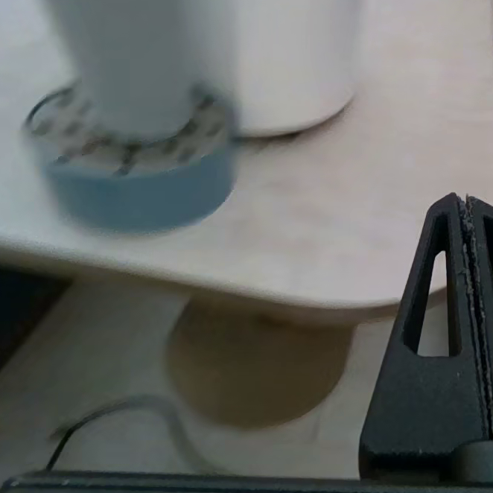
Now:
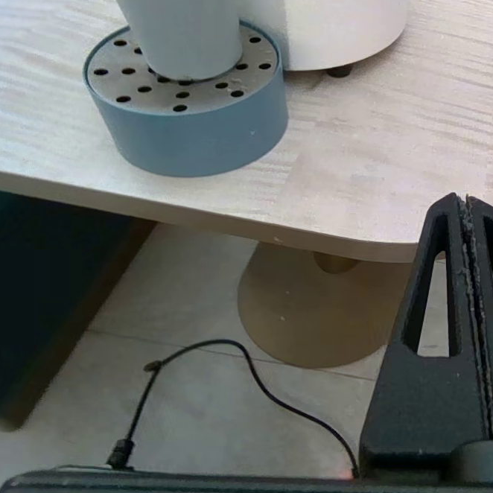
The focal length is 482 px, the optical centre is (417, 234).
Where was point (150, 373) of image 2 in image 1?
[60, 438]
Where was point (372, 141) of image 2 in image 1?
[317, 205]
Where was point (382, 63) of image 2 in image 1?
[329, 130]
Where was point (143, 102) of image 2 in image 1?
[84, 164]
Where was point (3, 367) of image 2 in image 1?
out of view
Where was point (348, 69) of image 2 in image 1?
[296, 135]
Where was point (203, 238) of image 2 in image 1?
[132, 289]
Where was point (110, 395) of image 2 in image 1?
[8, 465]
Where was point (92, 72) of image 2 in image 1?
[31, 132]
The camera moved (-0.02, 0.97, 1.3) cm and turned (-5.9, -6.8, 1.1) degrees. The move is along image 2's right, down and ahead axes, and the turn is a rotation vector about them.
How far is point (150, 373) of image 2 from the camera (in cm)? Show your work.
Match in image 1: (60, 438)
Lens distortion: too large to triangulate
Estimated depth ≈ 95.2 cm
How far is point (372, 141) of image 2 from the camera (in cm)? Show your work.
Match in image 1: (317, 205)
Lens distortion: small
Without the rotation = (317, 205) rotated by (5.9, 6.8, -1.1) degrees = (374, 157)
Shift in y = 157 - 141 = 16 px
Pixels from centre = 157 - 234 = -77 px
Depth = (focal length · move down - pixels from centre · move ahead) / shift = (482 · 0.97 - (-77) · 1.3) / 16 = (467.54 - (-100.1)) / 16 = 567.64 / 16 = 35.5 cm
